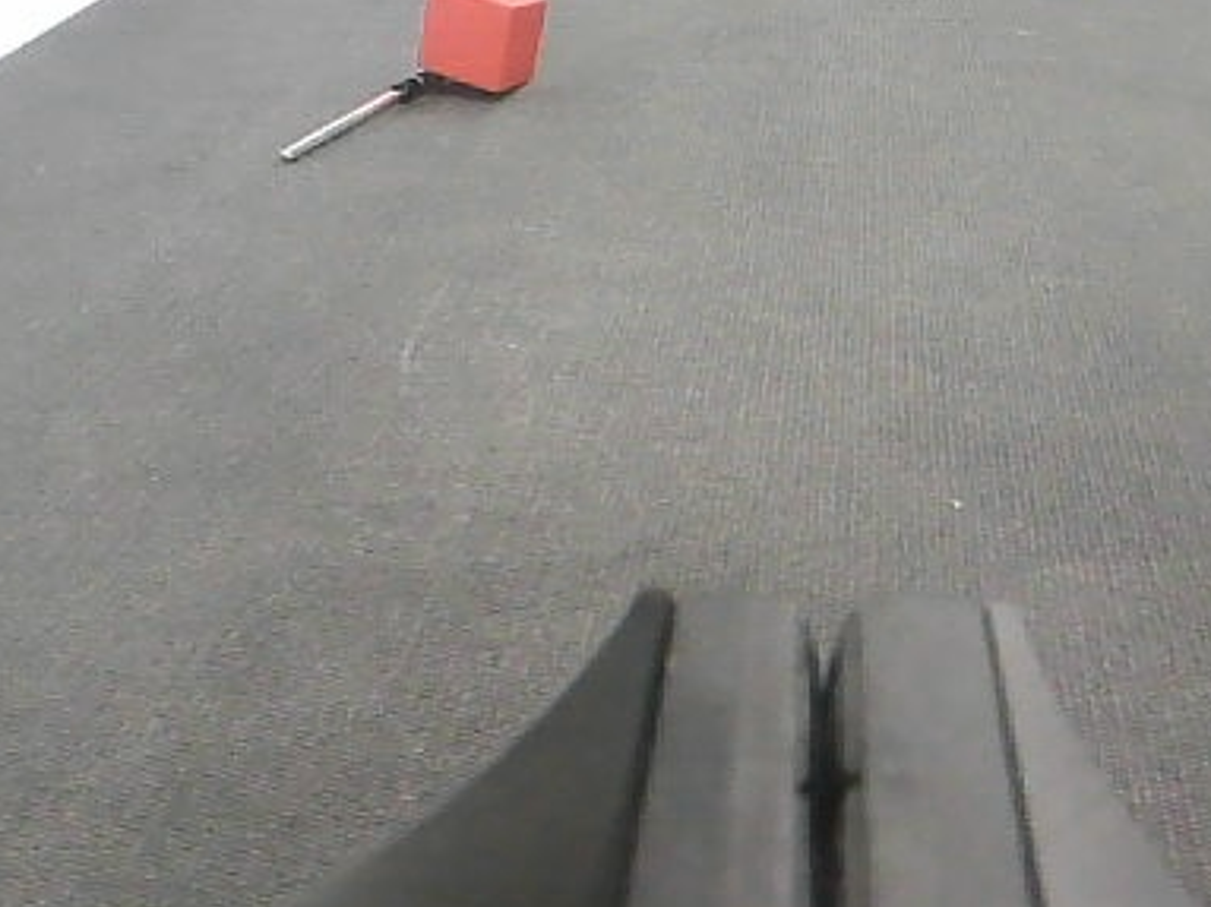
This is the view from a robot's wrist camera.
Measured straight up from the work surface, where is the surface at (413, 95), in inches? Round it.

0

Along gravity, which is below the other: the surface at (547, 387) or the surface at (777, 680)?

surface at (547, 387)

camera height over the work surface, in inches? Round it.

8

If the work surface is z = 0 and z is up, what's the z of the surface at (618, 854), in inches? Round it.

5

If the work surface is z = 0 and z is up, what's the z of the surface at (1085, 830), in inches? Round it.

5

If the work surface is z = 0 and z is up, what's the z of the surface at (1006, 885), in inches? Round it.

5

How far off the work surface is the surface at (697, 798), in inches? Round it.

5

